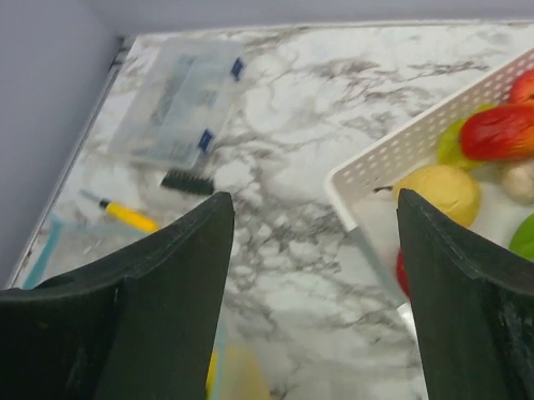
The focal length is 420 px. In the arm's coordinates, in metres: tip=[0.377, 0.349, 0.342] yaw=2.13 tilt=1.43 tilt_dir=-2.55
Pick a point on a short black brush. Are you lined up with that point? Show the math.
Short black brush: pixel (180, 181)
Going straight down, the gripper lands at: (398, 330)
Gap right in the image ≈ -0.268 m
Gap up in the image ≈ 0.190 m
Image right, in the arm's axes = (cos(yaw), sin(yaw)) = (cos(2.13), sin(2.13)) = (-0.531, 0.848)
Image up, in the arm's axes = (-sin(yaw), cos(yaw)) = (-0.848, -0.531)
Move = gap right × image right + gap up × image up = -0.268 × (-0.531, 0.848) + 0.190 × (-0.848, -0.531) = (-0.019, -0.328) m
Goal = tip + move = (0.377, 0.349) + (-0.019, -0.328) = (0.358, 0.021) m
Length of the move = √((-0.019)² + (-0.328)²) = 0.329 m
Lined up (within 0.02 m)? 0.329 ≥ 0.02, so no
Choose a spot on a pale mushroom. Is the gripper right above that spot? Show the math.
Pale mushroom: pixel (521, 175)
Going straight down, the gripper lands at: (398, 330)
Gap right in the image ≈ 0.139 m
Gap up in the image ≈ 0.129 m
Image right, in the arm's axes = (cos(yaw), sin(yaw)) = (cos(2.13), sin(2.13)) = (-0.531, 0.848)
Image up, in the arm's axes = (-sin(yaw), cos(yaw)) = (-0.848, -0.531)
Move = gap right × image right + gap up × image up = 0.139 × (-0.531, 0.848) + 0.129 × (-0.848, -0.531) = (-0.183, 0.049) m
Goal = tip + move = (0.377, 0.349) + (-0.183, 0.049) = (0.194, 0.398) m
Length of the move = √((-0.183)² + 0.049²) = 0.189 m
Lined up (within 0.02 m)? 0.189 ≥ 0.02, so no
